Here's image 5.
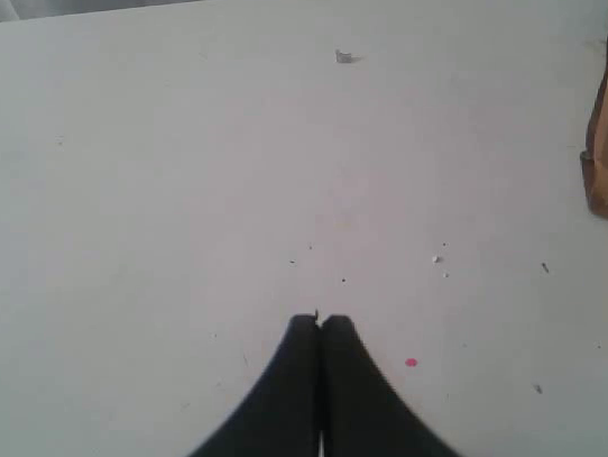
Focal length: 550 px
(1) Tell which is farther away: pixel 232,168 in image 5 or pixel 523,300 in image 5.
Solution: Pixel 232,168 in image 5
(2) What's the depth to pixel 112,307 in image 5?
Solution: 31.9cm
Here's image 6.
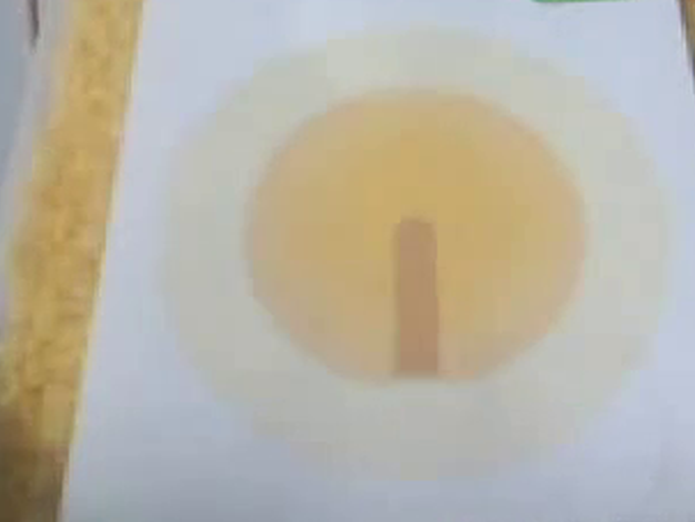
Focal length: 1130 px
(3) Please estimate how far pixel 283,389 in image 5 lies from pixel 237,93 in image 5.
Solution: 43.5cm
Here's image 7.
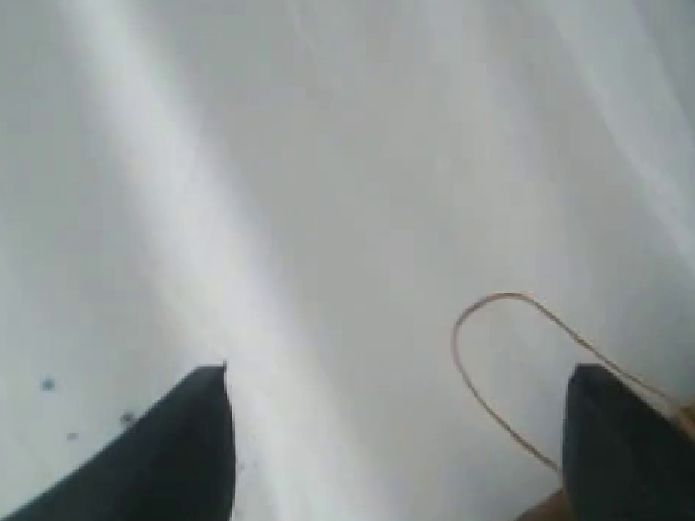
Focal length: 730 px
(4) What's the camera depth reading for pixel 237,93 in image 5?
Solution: 49.3cm
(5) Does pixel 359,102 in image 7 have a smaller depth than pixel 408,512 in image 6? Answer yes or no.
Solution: No
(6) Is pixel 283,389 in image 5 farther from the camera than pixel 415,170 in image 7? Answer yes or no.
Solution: No
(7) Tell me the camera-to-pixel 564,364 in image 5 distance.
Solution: 25.9cm
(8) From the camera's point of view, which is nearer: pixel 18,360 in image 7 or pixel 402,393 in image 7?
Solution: Pixel 18,360 in image 7
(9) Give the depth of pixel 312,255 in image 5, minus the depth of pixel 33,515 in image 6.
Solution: 24.3cm
